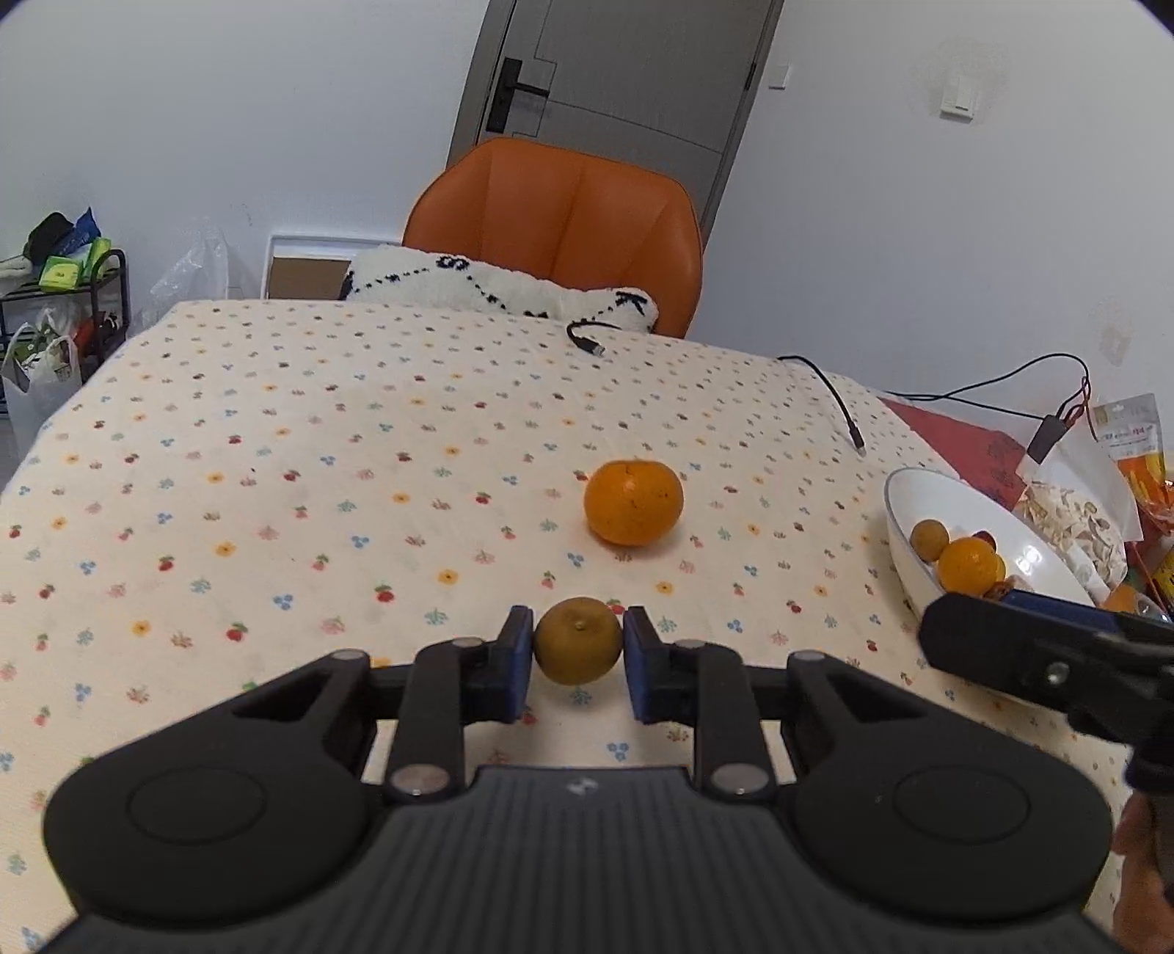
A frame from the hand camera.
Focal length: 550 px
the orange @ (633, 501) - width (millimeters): 43
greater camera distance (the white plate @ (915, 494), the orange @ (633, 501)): white plate
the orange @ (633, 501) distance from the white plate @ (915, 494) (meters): 0.218
